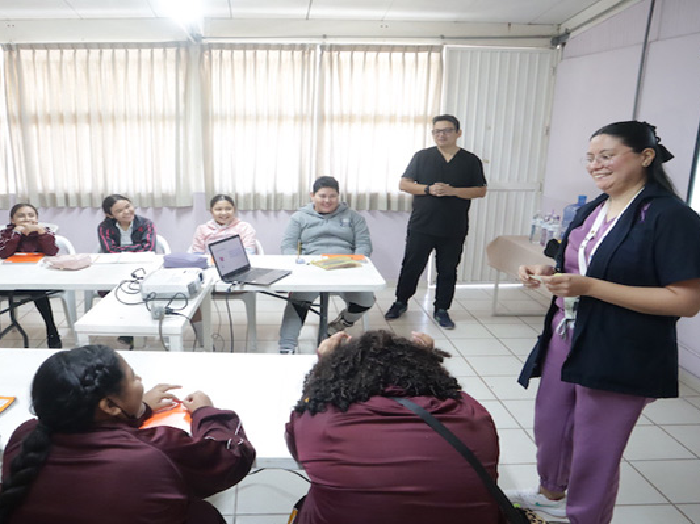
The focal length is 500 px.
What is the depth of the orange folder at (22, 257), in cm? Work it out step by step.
Edge pixels: (6, 258), (43, 257)
Actual span ≈ 25.0 cm
Span in the image = √((43 − 6)² + (258 − 257)²) = 37 px
Depth = focal length × actual span ÷ span in the image = 500 × 25.0 ÷ 37 = 337.8 cm
